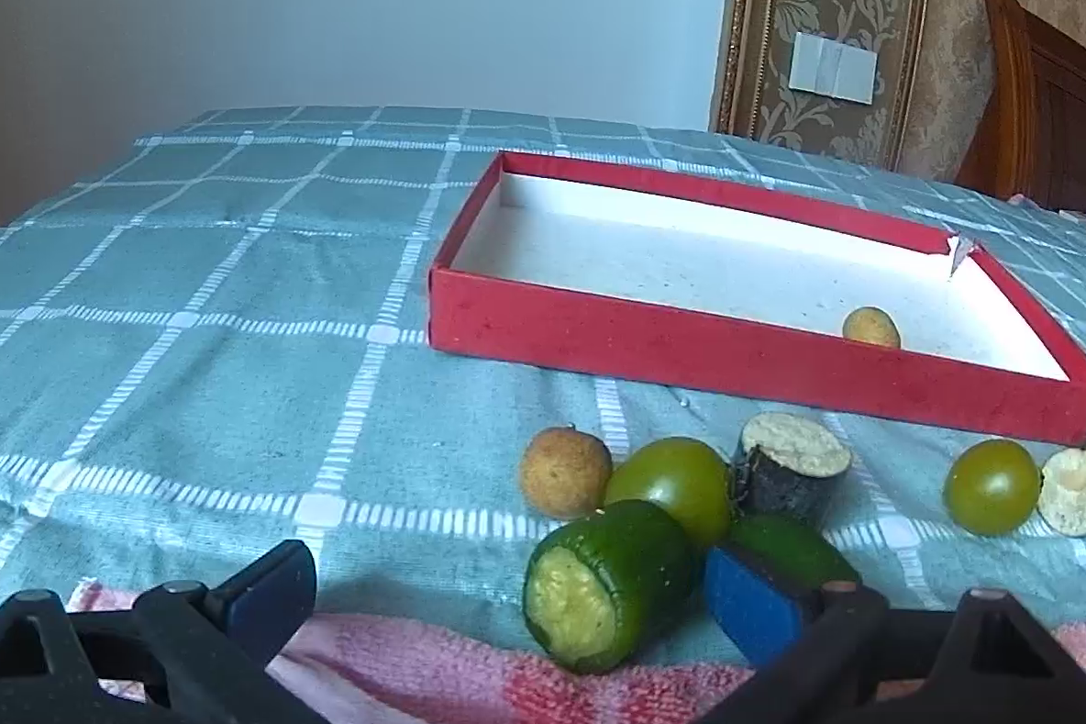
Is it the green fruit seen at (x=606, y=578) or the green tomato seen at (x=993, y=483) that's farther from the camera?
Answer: The green tomato.
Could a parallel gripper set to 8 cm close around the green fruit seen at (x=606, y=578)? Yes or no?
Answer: Yes.
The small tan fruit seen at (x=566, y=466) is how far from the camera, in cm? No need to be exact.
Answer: 18 cm.
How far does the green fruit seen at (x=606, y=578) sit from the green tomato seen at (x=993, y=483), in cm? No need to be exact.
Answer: 14 cm.
